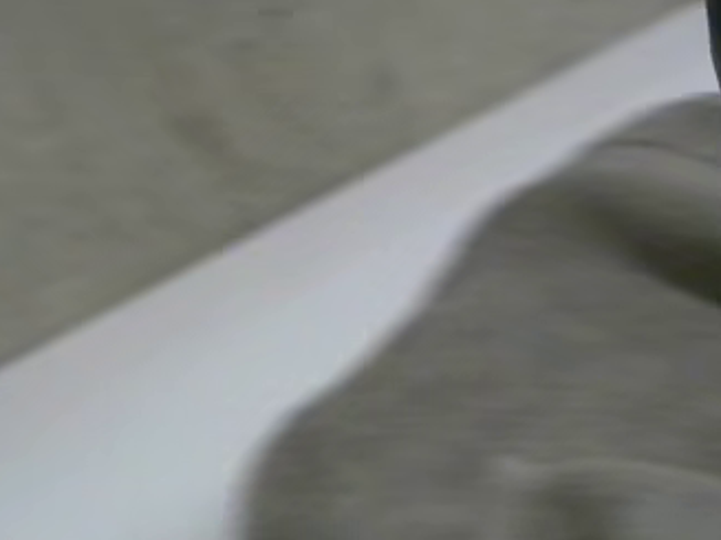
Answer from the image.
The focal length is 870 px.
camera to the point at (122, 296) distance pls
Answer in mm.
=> 711mm.
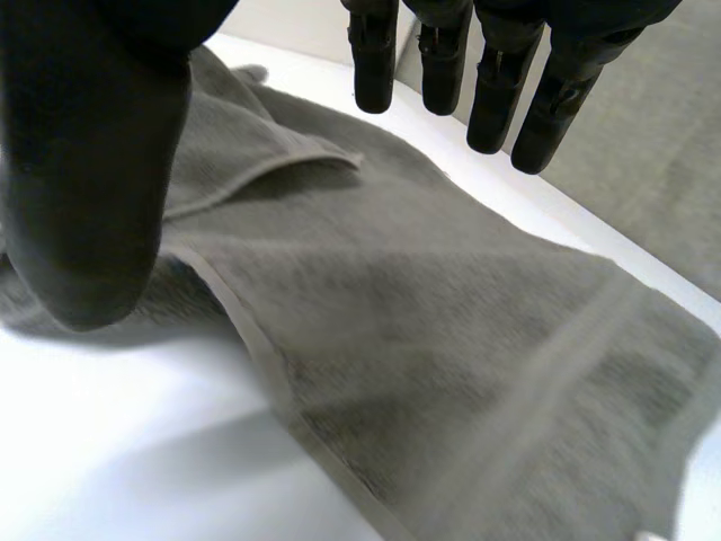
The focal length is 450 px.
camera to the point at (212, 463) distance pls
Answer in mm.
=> 177mm.
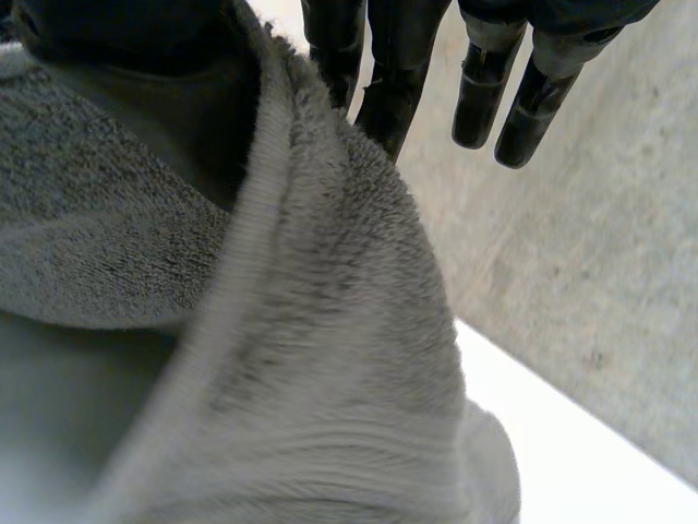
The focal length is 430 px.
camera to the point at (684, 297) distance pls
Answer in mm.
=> 556mm.
